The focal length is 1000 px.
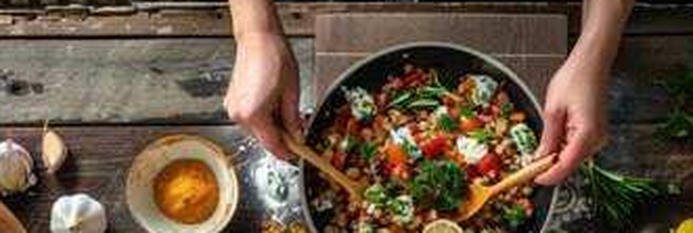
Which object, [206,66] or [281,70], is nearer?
[281,70]

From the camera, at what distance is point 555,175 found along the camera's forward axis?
203 centimetres

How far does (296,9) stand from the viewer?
2.54 meters

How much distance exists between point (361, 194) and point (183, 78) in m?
0.61

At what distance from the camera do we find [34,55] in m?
2.57

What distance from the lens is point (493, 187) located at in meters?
2.14

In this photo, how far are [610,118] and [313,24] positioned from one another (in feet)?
2.55

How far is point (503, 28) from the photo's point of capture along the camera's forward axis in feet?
7.84

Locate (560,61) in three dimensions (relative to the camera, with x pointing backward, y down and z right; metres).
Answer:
(-2.36, -0.13, 0.51)

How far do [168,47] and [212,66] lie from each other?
0.40 ft

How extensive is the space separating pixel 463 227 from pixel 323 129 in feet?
1.26

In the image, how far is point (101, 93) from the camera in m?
2.54

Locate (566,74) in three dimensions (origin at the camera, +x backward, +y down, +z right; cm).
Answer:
(-198, -8, 44)

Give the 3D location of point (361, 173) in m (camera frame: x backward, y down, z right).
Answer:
(-2.24, 0.13, 0.03)

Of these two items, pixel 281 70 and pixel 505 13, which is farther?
pixel 505 13

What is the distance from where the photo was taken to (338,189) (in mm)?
2244

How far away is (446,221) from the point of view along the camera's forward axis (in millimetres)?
2183

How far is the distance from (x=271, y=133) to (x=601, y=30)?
690mm

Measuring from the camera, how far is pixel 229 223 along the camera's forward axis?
239cm

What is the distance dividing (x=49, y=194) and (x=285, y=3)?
0.74 m

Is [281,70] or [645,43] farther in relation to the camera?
[645,43]
